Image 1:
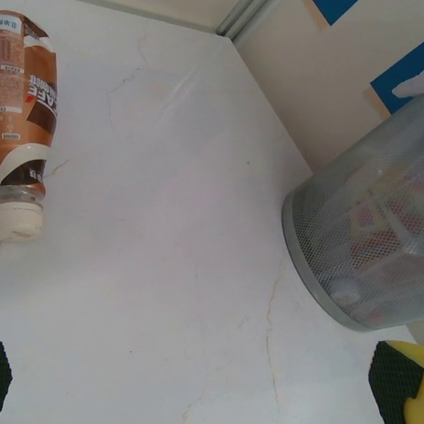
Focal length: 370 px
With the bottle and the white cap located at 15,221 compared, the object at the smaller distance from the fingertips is the white cap.
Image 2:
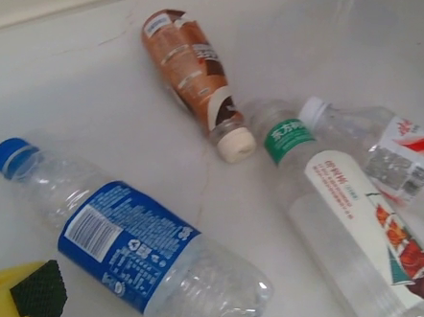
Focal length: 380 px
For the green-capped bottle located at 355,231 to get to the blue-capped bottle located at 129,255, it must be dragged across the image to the left.
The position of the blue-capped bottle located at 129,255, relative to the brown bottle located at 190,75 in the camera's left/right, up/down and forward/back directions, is 24 millimeters left, 131 millimeters down and 105 millimeters back.
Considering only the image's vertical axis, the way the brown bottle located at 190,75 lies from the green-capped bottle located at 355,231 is up.
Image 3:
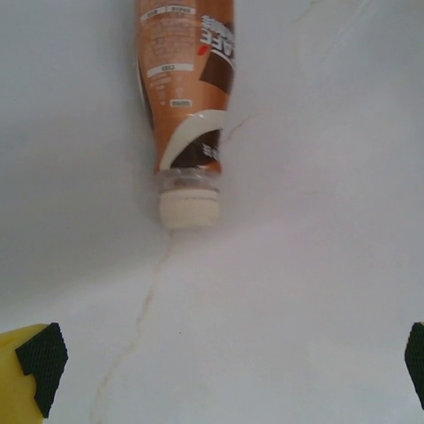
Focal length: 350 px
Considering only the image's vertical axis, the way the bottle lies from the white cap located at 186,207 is up.
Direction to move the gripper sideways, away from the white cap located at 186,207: right.
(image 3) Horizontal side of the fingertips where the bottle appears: left
